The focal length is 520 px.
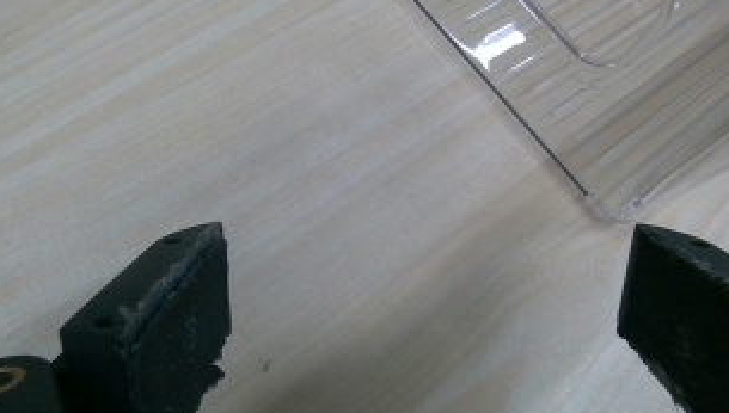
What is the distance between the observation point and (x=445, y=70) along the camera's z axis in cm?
16.8

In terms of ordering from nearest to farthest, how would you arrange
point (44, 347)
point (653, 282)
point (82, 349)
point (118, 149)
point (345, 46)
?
point (82, 349) → point (653, 282) → point (44, 347) → point (118, 149) → point (345, 46)

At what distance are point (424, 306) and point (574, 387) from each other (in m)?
0.046

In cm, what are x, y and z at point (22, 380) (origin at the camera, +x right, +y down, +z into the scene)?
(-4.2, 2.1, 6.4)

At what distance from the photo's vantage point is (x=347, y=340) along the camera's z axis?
0.133m

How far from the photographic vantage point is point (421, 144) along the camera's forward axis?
0.157 meters

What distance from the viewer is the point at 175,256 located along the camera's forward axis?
8.4 cm

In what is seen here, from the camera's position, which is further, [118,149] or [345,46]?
[345,46]

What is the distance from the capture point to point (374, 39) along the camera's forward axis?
0.168 m

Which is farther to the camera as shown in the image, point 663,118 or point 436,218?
point 663,118

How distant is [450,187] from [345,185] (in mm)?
31

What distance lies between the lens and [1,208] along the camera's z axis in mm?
133

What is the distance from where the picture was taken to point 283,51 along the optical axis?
162mm

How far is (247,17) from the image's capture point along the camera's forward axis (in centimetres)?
16.5

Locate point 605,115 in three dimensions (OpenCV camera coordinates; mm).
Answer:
(80, -30, 171)

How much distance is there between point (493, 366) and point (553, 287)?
0.097ft

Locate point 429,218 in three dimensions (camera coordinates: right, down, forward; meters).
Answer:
(0.019, 0.003, 0.149)

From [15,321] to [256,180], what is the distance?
6.7cm

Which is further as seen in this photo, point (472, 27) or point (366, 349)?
point (472, 27)

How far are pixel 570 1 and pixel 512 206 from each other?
8.7 cm

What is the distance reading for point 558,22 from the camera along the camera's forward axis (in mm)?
183

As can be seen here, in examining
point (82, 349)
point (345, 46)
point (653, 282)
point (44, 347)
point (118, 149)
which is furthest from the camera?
point (345, 46)

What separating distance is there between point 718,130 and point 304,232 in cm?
14.6
